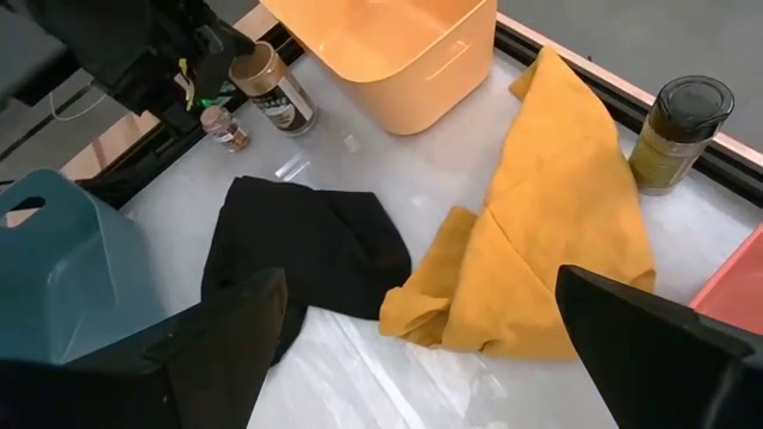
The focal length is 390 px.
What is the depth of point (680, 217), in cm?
33.1
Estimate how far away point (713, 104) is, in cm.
25.9
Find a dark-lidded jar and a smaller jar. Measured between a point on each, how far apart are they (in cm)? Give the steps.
Dark-lidded jar: pixel (680, 125), depth ≈ 26.4 cm
Smaller jar: pixel (227, 129), depth ≈ 50.4 cm
Offset across the image ≈ 41.5 cm
Depth offset = 50.4 - 26.4 = 24.0 cm
Total distance = sqrt(offset across the image^2 + depth offset^2) = sqrt(41.5^2 + 24.0^2) = 47.9 cm
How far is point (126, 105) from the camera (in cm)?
47.7
